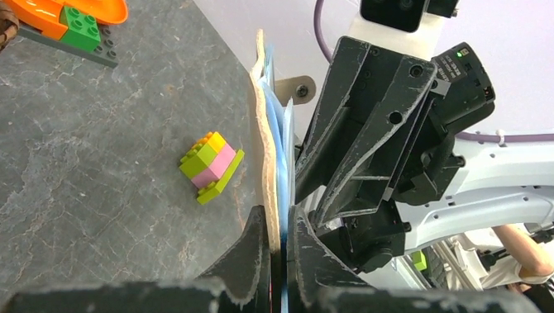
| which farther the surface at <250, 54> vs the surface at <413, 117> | the surface at <250, 54> |
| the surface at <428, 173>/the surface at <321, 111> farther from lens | the surface at <428, 173> |
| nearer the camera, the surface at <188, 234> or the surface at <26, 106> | the surface at <26, 106> |
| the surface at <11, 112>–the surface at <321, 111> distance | 25 cm |
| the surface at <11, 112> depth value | 29 cm |
